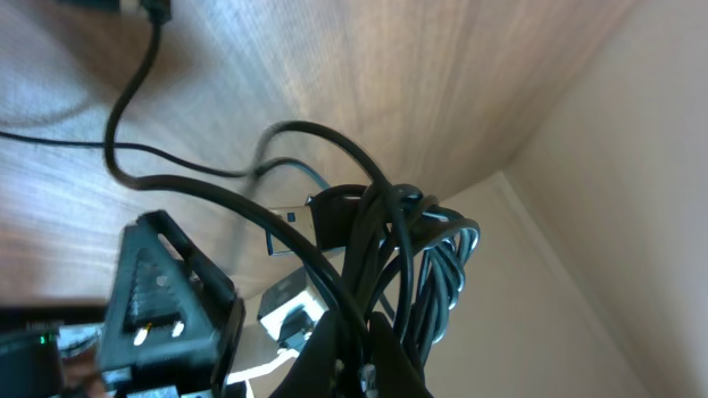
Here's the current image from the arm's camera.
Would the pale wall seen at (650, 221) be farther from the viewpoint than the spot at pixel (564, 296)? no
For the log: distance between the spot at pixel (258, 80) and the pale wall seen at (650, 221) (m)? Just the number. 0.616
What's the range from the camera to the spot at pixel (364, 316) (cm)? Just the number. 9.6
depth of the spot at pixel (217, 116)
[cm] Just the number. 25.9
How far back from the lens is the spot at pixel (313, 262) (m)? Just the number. 0.094
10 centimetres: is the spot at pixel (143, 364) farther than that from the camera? yes
